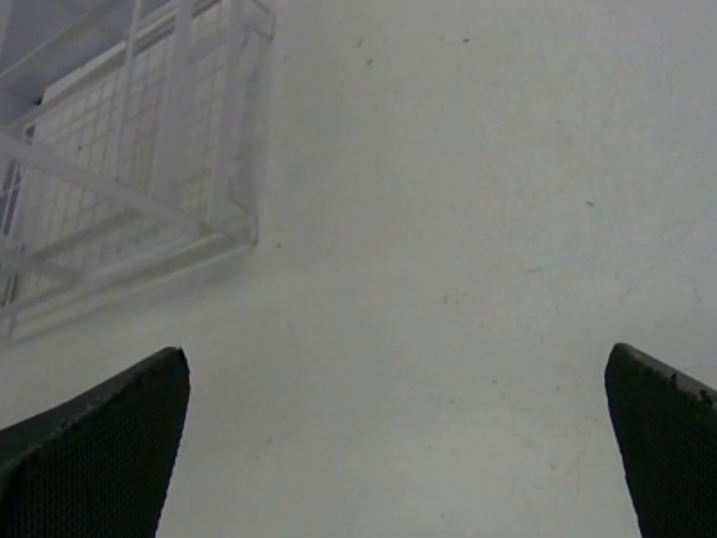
How far does the rack at 122,163 lie from the point of view of this shot (mm)? 779
How far does the spot at 249,199 lie from the point of view of this shot (mm)? 622
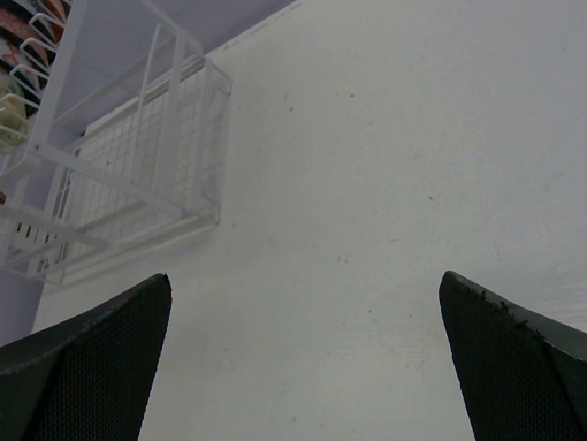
How far does the spot at 435,190 lie from the point of view of this shot (mm)? 423
How far does the spot at 269,362 lie from the point of view of this shot (mm)? 468
